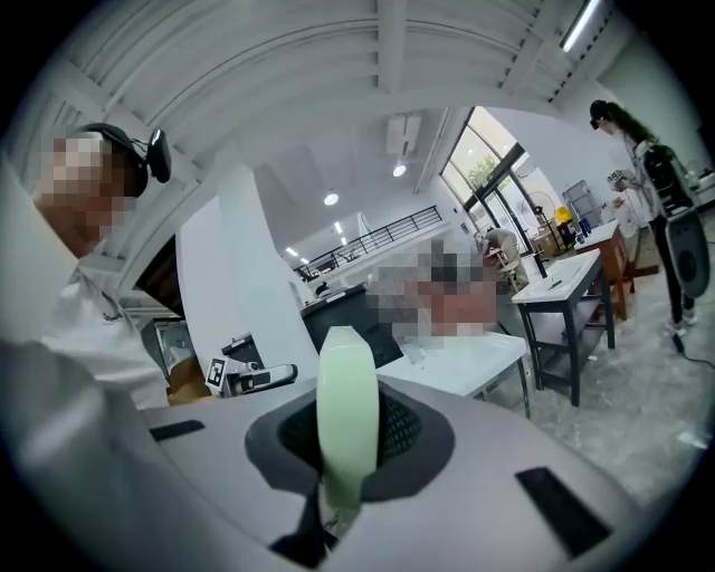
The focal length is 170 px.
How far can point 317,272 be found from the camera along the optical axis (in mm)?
5868

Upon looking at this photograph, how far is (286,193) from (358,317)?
4.950m

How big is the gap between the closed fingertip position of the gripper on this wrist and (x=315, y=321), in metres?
1.012

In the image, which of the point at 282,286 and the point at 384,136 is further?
the point at 384,136

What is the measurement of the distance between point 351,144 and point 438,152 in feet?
9.289

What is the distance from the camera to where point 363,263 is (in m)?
5.672

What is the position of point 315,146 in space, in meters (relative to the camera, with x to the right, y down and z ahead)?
(-1.116, -3.602, 3.524)

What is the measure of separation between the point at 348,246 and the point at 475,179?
4.717 m

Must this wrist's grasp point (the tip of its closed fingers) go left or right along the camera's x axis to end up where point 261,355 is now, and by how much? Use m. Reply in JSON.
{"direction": "left", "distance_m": 0.455}

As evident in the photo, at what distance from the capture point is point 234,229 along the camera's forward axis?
33.41 inches

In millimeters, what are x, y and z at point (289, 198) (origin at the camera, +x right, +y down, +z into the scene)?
(-2113, -2725, 4603)

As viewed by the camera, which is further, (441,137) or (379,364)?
(441,137)

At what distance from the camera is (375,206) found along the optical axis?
612.5 cm

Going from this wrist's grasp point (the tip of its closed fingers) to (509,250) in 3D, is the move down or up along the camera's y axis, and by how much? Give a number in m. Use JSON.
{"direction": "up", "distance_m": 0.645}

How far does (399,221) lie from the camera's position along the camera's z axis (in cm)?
581.6

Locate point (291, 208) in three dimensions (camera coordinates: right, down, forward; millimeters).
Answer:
(-2188, -2545, 4930)

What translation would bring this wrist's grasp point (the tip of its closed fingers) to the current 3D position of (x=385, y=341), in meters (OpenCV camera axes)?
(0.192, 0.319, 1.025)

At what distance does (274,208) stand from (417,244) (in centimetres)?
476.9

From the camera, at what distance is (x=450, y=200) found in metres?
5.111

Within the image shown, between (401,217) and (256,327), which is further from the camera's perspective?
(401,217)

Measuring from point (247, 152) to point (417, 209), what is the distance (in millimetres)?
6103

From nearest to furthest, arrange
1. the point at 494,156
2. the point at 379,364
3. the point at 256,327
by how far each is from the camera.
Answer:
1. the point at 256,327
2. the point at 379,364
3. the point at 494,156

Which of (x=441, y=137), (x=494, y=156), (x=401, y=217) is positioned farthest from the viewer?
(x=401, y=217)

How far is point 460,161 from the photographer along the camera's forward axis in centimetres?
410.3

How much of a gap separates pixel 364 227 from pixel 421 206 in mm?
2369

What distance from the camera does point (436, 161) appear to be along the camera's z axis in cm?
464.8

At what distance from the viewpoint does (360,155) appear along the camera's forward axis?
13.712 ft
